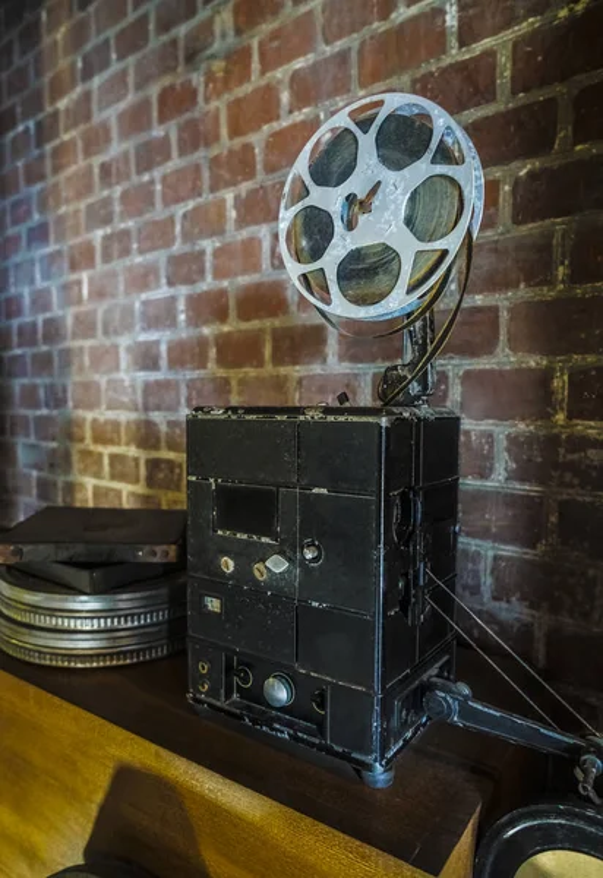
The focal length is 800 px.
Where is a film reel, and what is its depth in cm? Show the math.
Location: (379, 212)
Edges: (341, 329), (420, 98)
Size in pixels = sqrt((420 - 341)**2 + (329 - 98)**2) = 244 px
True size ~ 29.2 cm
Distance from the camera = focal length * true size / size in pixels = 800 * 29.2 / 244 = 95.7 cm
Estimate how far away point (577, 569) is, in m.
1.150
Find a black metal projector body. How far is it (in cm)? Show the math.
Location: (322, 569)
Edges: (316, 409), (328, 751)
Size in pixels = sqrt((328 - 316)**2 + (751 - 409)**2) = 342 px
True size ~ 39.8 cm
Distance from the camera = focal length * true size / size in pixels = 800 * 39.8 / 342 = 93.1 cm
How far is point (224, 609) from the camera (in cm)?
99.0
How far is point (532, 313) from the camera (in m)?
1.176
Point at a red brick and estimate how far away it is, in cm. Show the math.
Location: (507, 394)
Edges: (463, 394), (552, 394)
Size in pixels = 552 - 463 = 89 px
True size ~ 13.4 cm
Distance from the camera = focal length * true size / size in pixels = 800 * 13.4 / 89 = 120.4 cm
